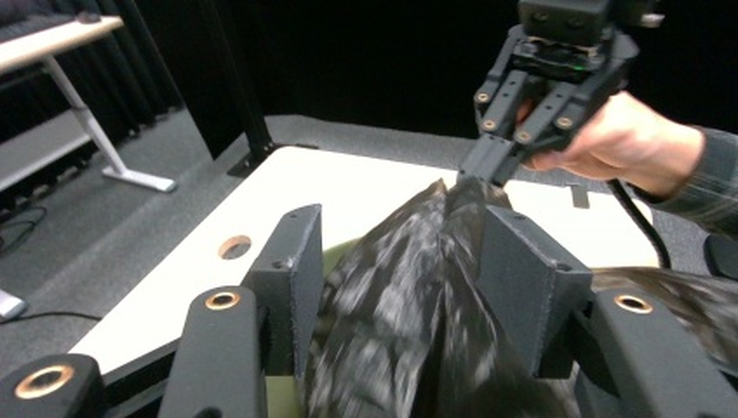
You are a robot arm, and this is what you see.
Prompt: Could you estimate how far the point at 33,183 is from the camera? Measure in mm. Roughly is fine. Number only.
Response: 1933

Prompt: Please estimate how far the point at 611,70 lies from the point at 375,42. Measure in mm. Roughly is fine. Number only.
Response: 1276

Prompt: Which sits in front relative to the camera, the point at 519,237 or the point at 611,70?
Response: point at 519,237

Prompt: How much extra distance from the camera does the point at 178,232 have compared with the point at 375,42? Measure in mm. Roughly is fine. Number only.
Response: 223

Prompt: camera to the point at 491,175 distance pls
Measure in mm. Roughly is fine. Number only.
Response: 202

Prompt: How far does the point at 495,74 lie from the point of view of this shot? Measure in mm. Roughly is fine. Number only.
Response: 229

